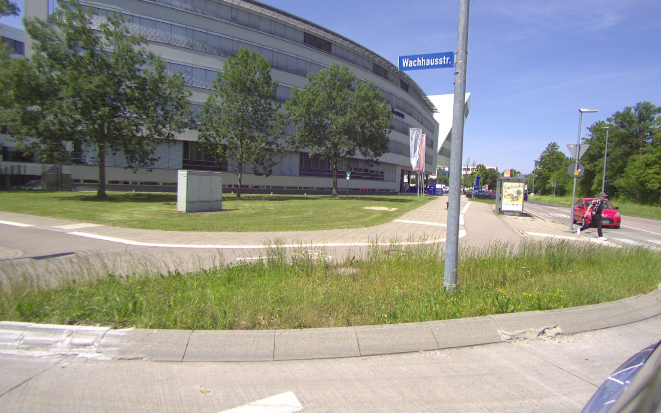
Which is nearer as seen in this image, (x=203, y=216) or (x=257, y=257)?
(x=257, y=257)

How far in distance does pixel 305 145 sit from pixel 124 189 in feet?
53.7

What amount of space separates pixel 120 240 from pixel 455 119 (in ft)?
26.1

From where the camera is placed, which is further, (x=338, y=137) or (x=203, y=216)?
(x=338, y=137)

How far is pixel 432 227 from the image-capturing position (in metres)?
13.0

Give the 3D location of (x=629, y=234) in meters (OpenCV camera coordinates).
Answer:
(12.52, 1.12, 14.95)

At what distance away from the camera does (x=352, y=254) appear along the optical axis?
7.75 meters

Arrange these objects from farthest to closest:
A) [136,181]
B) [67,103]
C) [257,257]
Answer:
[136,181]
[67,103]
[257,257]

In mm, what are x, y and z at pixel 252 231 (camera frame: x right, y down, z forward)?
(-2267, 697, 10399)

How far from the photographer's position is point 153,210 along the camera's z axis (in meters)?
15.1

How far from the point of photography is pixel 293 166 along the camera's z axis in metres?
40.2

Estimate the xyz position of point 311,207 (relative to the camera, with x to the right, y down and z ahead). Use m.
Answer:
(-0.96, 0.06, 17.96)

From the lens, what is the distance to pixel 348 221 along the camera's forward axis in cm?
1336

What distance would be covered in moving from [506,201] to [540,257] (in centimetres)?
1703

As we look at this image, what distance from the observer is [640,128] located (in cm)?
6089

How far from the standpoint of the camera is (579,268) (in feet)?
23.0

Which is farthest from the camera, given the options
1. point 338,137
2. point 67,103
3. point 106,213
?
point 338,137

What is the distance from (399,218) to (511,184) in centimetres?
1104

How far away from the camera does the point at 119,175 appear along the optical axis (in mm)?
31179

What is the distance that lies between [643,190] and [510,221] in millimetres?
55758

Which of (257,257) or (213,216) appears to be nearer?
(257,257)

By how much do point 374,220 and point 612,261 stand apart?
316 inches

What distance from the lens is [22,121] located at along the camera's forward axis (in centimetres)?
1855
